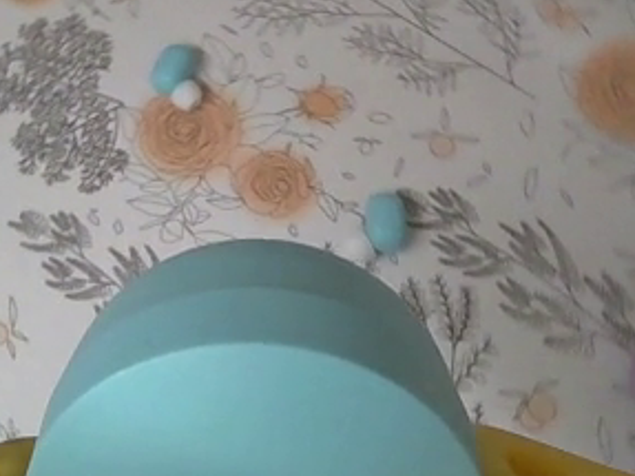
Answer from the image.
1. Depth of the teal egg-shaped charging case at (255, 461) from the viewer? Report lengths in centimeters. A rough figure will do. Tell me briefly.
7 cm, roughly.
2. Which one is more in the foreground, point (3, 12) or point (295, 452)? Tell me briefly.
Point (295, 452).
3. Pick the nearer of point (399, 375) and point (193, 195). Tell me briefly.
It's point (399, 375).
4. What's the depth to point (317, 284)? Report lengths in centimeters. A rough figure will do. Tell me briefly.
Its depth is about 8 cm.
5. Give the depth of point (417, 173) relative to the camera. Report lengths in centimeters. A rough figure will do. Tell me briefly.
Roughly 33 cm.
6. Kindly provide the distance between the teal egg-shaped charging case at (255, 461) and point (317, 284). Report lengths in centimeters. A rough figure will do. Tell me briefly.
2 cm or so.
